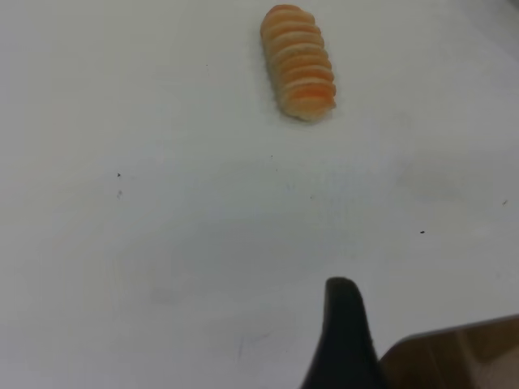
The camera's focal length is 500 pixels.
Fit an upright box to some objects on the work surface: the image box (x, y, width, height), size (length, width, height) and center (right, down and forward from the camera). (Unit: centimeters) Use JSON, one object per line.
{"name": "brown bread roll", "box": [260, 5, 76, 116], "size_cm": [13.2, 6.0, 4.4], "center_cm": [4.1, -13.7, 53.3]}

